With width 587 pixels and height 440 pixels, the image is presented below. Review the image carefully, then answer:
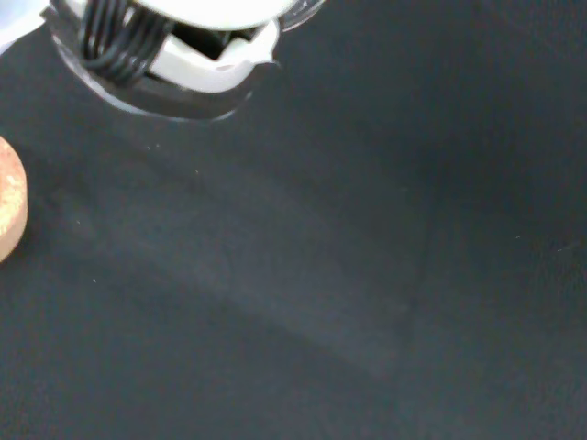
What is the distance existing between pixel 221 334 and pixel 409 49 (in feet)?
1.016

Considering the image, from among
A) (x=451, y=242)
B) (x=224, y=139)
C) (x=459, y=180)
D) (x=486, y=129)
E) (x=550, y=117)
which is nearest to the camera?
(x=224, y=139)

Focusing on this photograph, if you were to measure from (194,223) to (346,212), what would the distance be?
10.8 cm

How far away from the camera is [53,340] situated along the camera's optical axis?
0.282m

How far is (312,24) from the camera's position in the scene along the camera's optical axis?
0.456 metres

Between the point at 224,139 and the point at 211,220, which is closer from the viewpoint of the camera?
the point at 211,220

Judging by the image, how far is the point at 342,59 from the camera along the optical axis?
0.453m

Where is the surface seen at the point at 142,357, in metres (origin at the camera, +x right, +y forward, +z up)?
(-0.080, 0.295, -0.072)

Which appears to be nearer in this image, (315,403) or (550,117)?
(315,403)

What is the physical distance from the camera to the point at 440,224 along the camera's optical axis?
41.8 centimetres

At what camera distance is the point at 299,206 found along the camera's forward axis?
375 millimetres

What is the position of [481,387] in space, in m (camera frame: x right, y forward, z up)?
(0.122, 0.370, -0.109)

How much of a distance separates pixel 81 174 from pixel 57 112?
43mm

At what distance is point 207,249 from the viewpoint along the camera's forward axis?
33.5 centimetres

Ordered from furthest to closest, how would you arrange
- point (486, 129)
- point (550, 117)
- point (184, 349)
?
1. point (550, 117)
2. point (486, 129)
3. point (184, 349)

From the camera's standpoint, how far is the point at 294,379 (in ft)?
1.056

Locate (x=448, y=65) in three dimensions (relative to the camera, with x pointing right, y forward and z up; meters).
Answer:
(0.137, 0.504, 0.139)

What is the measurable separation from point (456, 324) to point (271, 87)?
0.699ft

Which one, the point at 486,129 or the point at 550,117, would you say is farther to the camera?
the point at 550,117

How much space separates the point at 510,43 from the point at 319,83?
0.240 m

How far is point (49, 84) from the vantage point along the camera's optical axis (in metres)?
0.340

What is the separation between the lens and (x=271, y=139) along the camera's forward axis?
0.390 m

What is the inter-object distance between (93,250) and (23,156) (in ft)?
0.220
